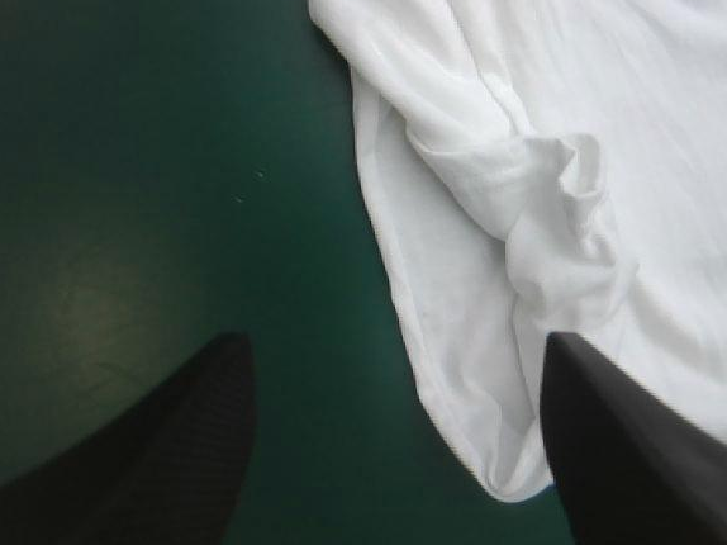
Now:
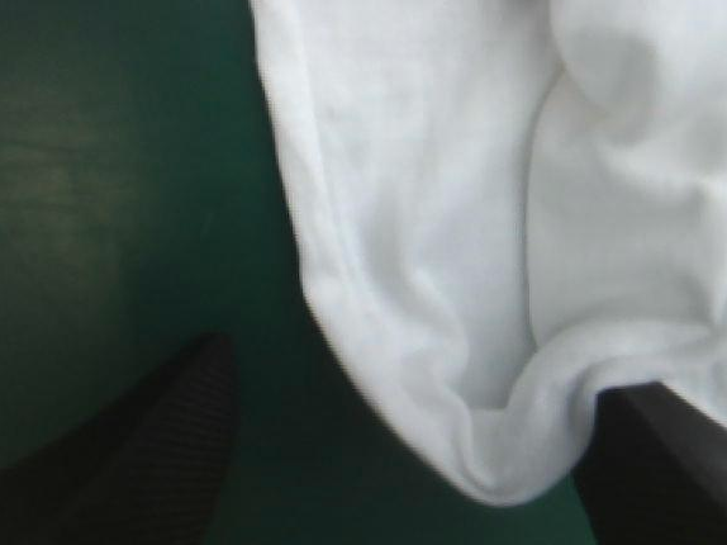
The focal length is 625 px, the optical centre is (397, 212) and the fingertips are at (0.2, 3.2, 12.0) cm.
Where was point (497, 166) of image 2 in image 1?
[500, 331]
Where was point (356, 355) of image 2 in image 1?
[444, 423]
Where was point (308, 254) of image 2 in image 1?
[419, 379]
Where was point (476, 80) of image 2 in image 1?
[484, 295]
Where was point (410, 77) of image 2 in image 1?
[457, 295]
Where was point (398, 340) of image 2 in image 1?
[464, 415]
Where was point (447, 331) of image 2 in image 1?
[489, 408]
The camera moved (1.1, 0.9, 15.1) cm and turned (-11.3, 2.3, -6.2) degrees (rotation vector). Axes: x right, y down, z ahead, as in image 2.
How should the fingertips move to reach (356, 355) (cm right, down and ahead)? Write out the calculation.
Same point in image 1: (444, 423)
Lens distortion: small
With the camera's turn undone = (444, 423) rotated by (11.3, -2.3, 6.2) degrees = (402, 295)
Shift in y = 295 - 355 = -60 px
Pixels from centre = 295 - 212 = 83 px
Depth = (focal length × move down - pixels from centre × move ahead) / shift = (625 × 0.9 - 83 × 15.1) / (-60) = (562.5 - 1253.3) / (-60) = -690.8 / (-60) = 11.5 cm
Right of the camera = (x - centre x) × depth / focal length = (356 - 397) × 11.5 / 625 = -0.8 cm
Down from the camera = (y - centre y) × depth / focal length = (355 - 212) × 11.5 / 625 = 2.6 cm
From the fingertips = (right, down, depth) - fingertips = (-0.8, 2.6, 11.5) - (0.2, 3.2, 12.0) = (-1.0, -0.6, -0.5) cm
Between the fingers? yes
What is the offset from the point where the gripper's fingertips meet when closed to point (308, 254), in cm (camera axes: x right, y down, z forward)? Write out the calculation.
Same point in image 1: (419, 379)
Lens distortion: small
With the camera's turn undone = (419, 379) rotated by (11.3, -2.3, 6.2) degrees = (383, 252)
Shift in x = 383 - 308 = 75 px
Pixels from centre = 383 - 397 = -14 px
Depth = (focal length × move right - pixels from centre × move ahead) / shift = (625 × 1.1 - (-14) × 15.1) / 75 = (687.5 - (-211.4)) / 75 = 898.9 / 75 = 12.0 cm
Right of the camera = (x - centre x) × depth / focal length = (308 - 397) × 12.0 / 625 = -1.7 cm
Down from the camera = (y - centre y) × depth / focal length = (254 - 212) × 12.0 / 625 = 0.8 cm
From the fingertips = (right, down, depth) - fingertips = (-1.7, 0.8, 12.0) - (0.2, 3.2, 12.0) = (-1.9, -2.4, 0.0) cm
Between the fingers? no
